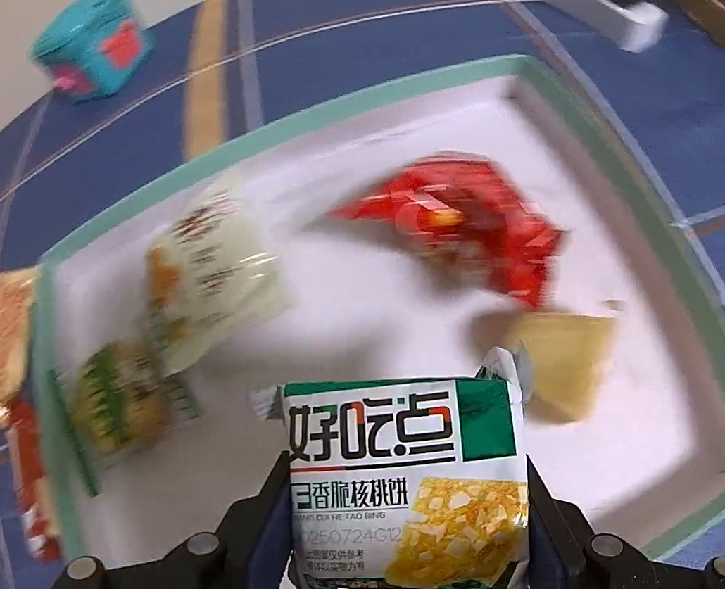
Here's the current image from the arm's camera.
the point at (554, 552) depth from viewpoint: 6.6 cm.
depth of the tray at pixel (682, 276): 14.5 cm.
the green-and-white biscuit pack at pixel (407, 483) z-depth: 8.8 cm.
straight-line distance the tray at pixel (682, 276) to the green-and-white biscuit pack at pixel (407, 483): 14.6 cm.
